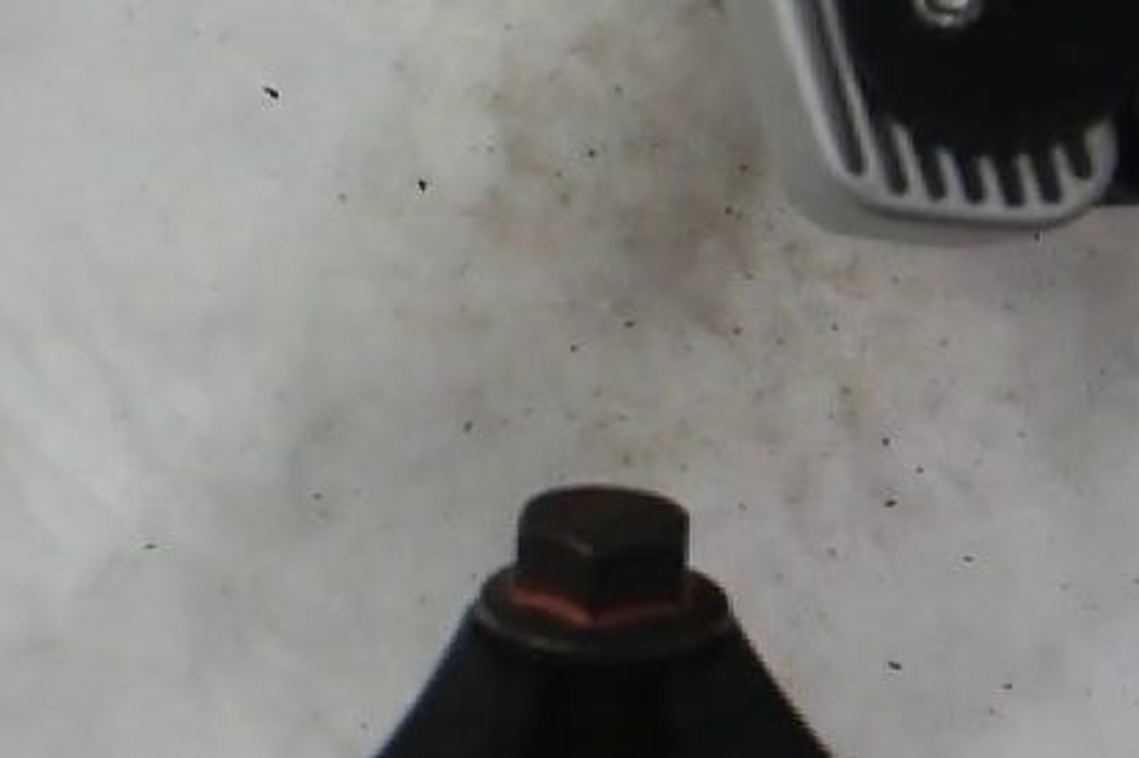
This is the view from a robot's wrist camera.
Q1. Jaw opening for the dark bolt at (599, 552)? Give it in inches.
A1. approximately 0.5 inches

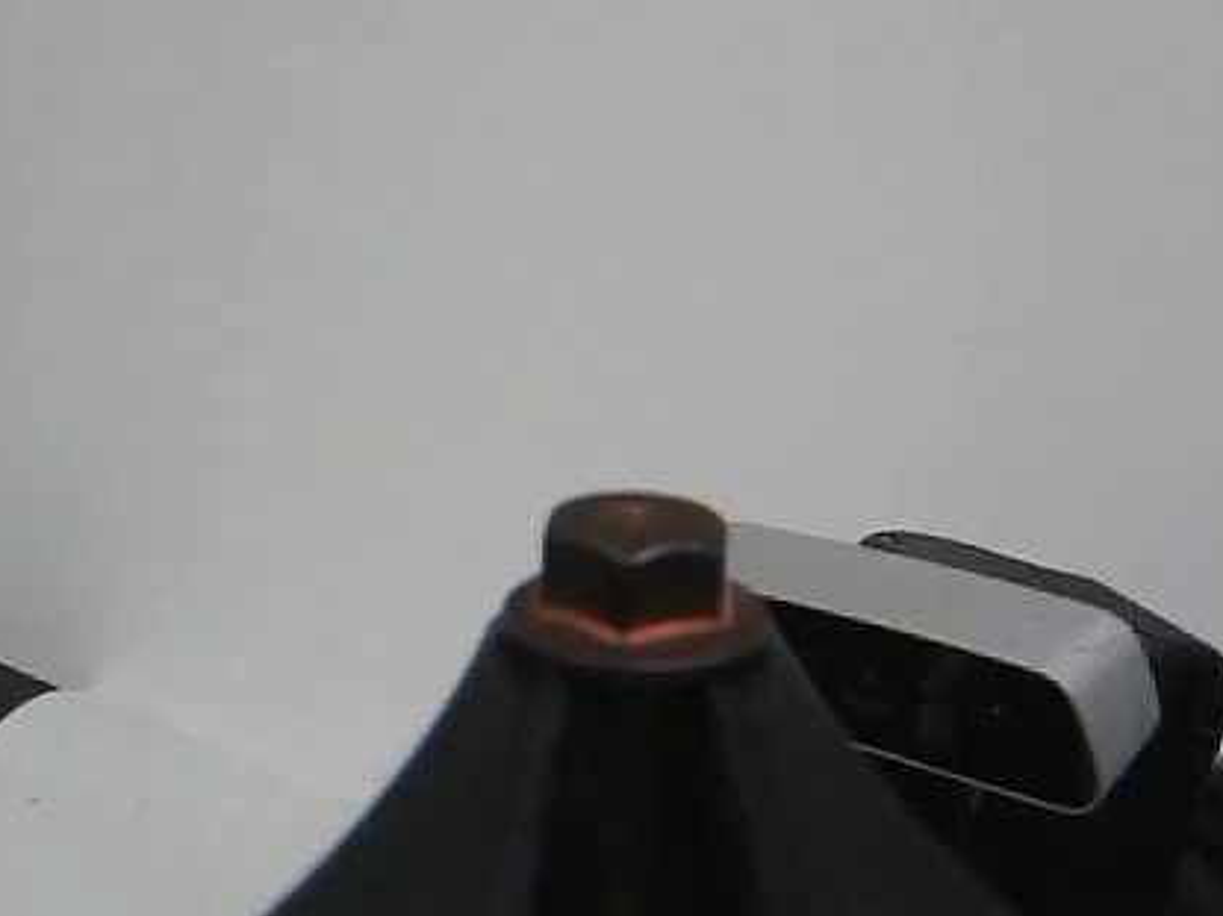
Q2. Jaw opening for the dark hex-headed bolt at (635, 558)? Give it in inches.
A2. approximately 0.5 inches

